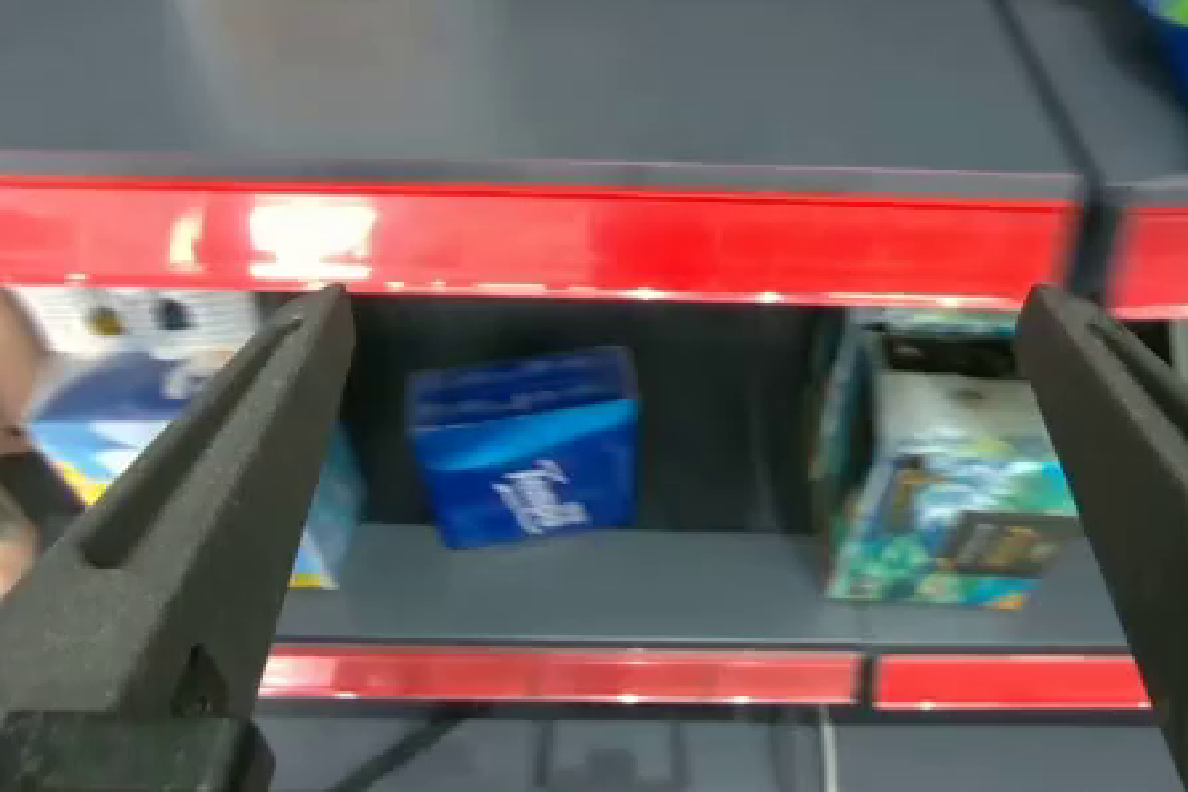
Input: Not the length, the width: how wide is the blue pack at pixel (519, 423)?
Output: Looks like 13.7 cm.
